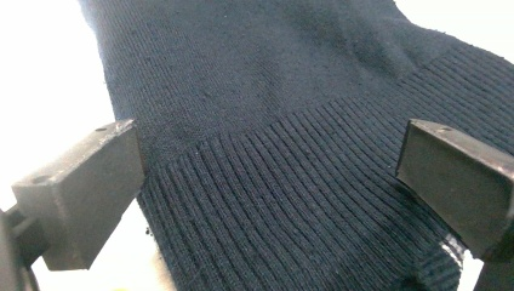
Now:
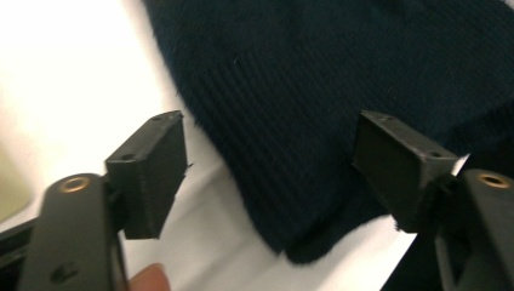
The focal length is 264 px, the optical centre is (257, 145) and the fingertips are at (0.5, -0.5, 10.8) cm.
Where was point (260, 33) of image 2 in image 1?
[231, 112]
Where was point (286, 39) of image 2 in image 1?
[263, 115]
